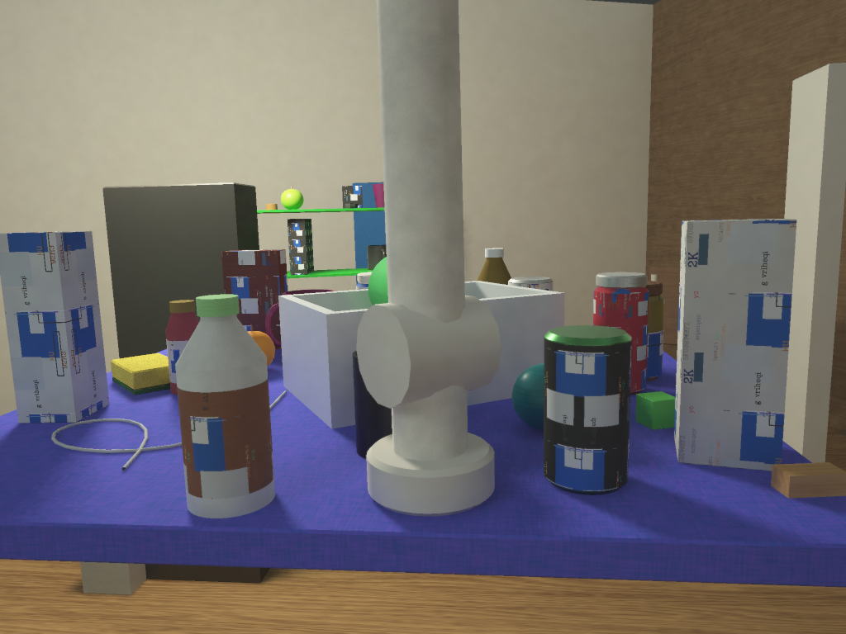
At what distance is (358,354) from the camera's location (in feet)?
1.61

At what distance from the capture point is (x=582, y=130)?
4.33 metres

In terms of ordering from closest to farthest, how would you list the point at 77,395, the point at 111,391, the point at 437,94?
the point at 437,94 → the point at 77,395 → the point at 111,391

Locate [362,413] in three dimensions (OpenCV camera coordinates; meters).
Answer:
(-0.054, 0.086, 0.566)

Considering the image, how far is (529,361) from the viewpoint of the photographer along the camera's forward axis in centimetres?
75.8

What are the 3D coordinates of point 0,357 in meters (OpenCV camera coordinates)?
(-2.424, 0.235, 3.641)

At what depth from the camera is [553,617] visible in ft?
5.68

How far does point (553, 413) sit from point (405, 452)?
0.12m

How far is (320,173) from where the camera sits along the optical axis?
393.9 centimetres

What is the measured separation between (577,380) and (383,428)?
0.587ft

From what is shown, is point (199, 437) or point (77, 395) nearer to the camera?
point (199, 437)

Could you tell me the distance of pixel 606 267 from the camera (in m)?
4.52

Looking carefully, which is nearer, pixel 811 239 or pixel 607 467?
pixel 607 467

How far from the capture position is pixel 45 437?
2.141 feet

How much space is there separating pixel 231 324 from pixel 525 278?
22.15 inches

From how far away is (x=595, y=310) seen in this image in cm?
75.9

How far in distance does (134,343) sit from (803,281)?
198.5 cm
